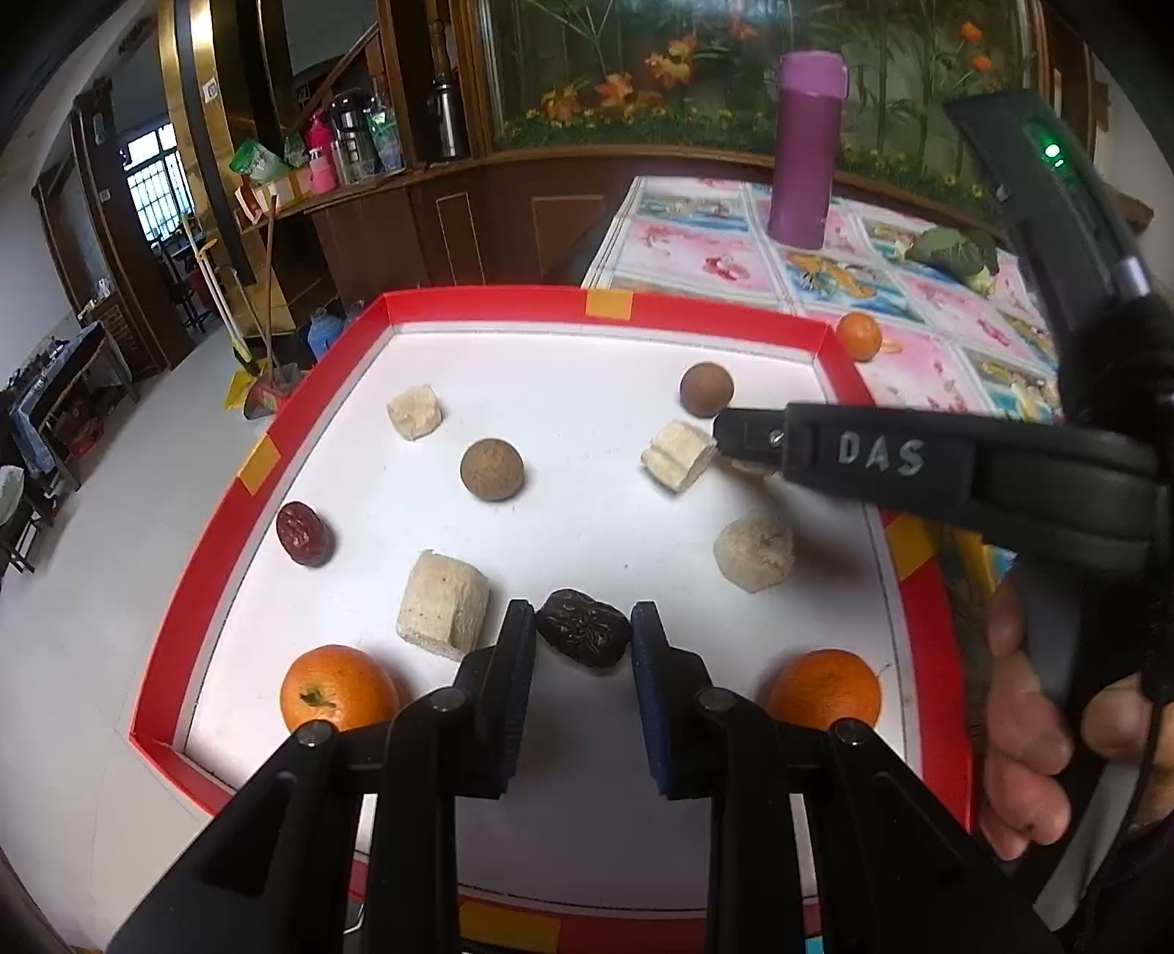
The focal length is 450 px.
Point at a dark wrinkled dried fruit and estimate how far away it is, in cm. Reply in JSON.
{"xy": [588, 630], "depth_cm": 11.8}
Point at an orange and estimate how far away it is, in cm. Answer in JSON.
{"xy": [821, 687], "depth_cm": 9.6}
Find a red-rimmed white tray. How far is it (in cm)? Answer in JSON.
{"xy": [572, 376], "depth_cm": 21.4}
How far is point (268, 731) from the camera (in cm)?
10.8
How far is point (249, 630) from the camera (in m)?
0.130
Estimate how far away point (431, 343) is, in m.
0.239
